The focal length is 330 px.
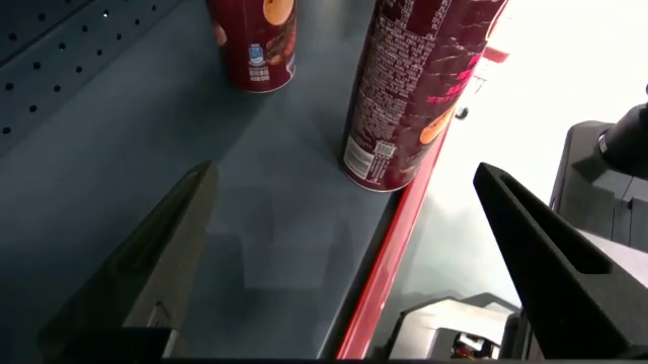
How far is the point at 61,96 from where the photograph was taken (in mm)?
265

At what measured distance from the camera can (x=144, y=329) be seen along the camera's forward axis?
64 mm

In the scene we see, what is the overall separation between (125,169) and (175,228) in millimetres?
193

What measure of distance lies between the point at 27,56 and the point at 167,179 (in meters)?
0.130

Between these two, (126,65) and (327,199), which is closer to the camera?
(327,199)

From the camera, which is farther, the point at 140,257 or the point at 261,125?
the point at 261,125

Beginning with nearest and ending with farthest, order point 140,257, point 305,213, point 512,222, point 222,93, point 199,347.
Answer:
point 140,257 < point 512,222 < point 199,347 < point 305,213 < point 222,93

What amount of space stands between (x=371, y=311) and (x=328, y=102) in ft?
0.571

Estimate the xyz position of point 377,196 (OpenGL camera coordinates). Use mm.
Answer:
(41, -6, -254)

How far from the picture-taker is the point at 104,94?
0.278 meters

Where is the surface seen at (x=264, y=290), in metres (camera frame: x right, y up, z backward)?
(-0.037, -0.065, -0.213)

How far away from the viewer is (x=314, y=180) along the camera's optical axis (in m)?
0.253

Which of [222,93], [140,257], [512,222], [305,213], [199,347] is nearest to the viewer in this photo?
[140,257]

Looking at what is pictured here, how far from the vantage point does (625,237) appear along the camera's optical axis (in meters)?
0.419

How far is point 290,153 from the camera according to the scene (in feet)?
0.864

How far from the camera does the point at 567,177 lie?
0.477 meters

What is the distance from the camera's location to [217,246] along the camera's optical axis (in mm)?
224

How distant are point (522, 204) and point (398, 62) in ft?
0.305

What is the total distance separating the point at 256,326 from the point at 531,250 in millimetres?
162

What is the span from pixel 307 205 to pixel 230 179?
0.200 ft

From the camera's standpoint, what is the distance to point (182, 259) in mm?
90

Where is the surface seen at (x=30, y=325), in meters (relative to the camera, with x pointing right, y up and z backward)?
(-0.171, -0.080, -0.194)

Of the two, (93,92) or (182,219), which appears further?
(93,92)
